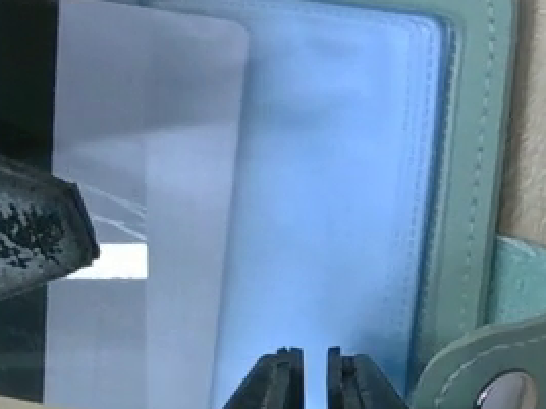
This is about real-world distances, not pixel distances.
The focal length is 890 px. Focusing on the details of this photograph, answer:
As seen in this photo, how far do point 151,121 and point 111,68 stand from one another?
13mm

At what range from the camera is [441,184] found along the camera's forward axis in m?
0.15

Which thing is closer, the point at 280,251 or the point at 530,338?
the point at 530,338

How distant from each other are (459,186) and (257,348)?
2.15 inches

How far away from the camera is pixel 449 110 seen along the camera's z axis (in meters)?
0.14

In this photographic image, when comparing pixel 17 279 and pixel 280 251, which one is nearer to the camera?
pixel 17 279

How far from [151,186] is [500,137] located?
0.225 ft

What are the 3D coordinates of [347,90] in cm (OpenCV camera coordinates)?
(1.3, -2.0, 15.3)

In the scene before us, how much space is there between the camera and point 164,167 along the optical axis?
0.563ft

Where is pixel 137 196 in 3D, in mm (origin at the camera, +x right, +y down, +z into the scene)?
(-26, -2, 174)

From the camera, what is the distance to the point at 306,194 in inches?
6.38

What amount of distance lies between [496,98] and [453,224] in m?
0.02

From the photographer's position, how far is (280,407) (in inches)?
4.76

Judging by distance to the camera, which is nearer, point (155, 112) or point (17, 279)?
point (17, 279)

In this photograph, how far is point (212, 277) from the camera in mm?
175

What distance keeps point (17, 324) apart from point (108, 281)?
2.3 centimetres

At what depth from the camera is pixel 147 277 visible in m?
0.18

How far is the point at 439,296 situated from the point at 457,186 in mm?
20

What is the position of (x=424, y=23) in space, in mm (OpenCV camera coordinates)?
(25, -30, 142)

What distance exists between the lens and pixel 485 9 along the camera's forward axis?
0.450 ft

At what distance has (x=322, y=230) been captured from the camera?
0.531 ft
